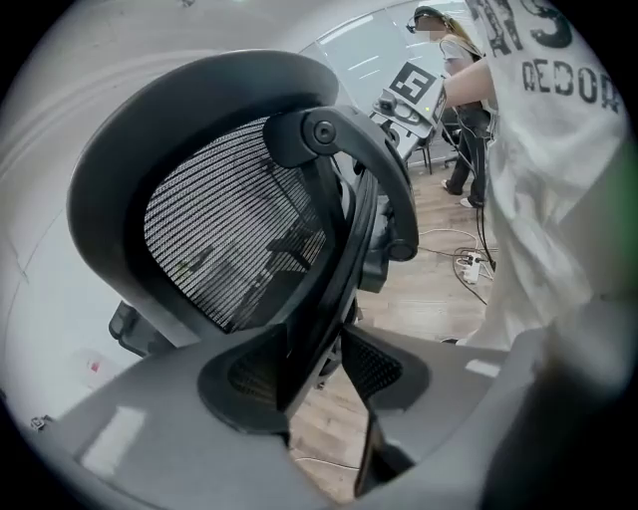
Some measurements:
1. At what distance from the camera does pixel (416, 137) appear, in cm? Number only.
17.4
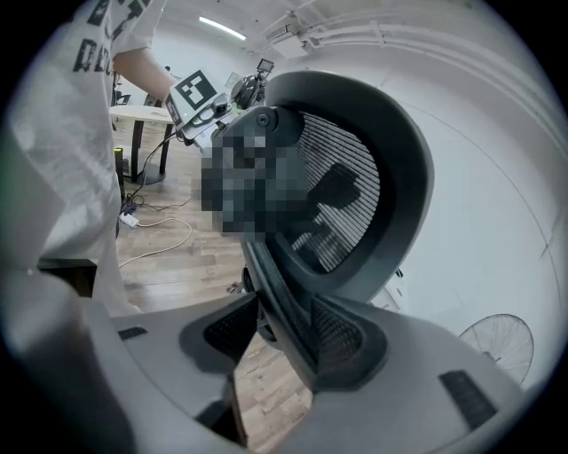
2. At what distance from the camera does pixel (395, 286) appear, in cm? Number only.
67.9
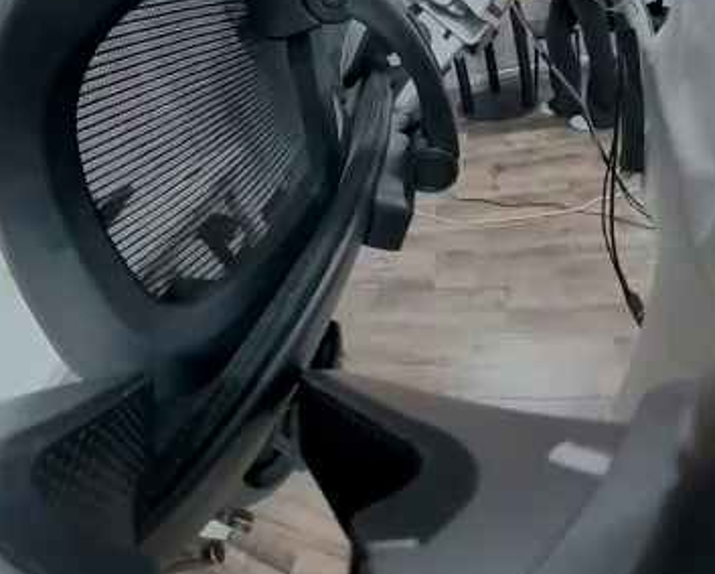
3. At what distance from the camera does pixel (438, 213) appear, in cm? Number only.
152.1
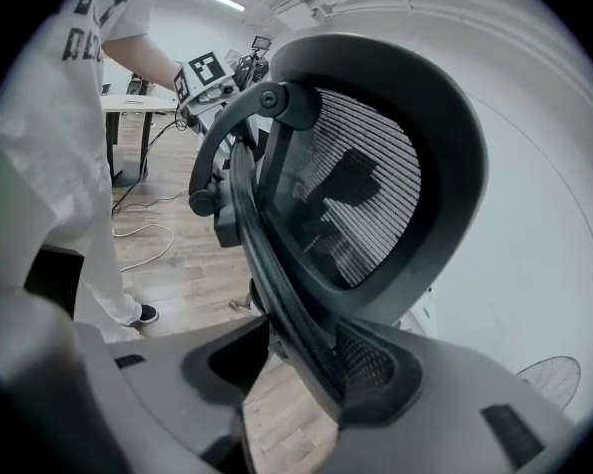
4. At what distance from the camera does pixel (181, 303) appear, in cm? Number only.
73.4
